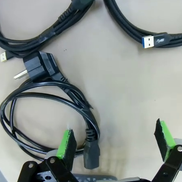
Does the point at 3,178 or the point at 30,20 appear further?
the point at 3,178

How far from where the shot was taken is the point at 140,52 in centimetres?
17.2

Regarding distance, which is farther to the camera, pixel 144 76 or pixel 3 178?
pixel 3 178

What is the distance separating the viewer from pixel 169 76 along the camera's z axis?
0.177m

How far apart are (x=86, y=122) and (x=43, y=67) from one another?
0.088 metres

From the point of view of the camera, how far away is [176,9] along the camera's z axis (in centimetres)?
14.6

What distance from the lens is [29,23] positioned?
17.1cm

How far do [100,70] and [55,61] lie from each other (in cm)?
5.7

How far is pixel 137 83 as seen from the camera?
18.5 centimetres

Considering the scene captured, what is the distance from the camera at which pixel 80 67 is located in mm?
185

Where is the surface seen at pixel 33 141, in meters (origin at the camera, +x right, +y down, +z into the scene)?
(-0.102, 0.089, 0.236)

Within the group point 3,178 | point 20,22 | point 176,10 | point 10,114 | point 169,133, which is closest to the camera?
point 169,133

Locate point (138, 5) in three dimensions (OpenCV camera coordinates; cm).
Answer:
(5.7, -10.4, 15.2)

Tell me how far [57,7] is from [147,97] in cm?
16.7

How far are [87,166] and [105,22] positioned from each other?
0.632ft

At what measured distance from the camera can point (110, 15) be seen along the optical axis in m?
0.160

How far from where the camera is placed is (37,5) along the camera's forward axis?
6.36 inches
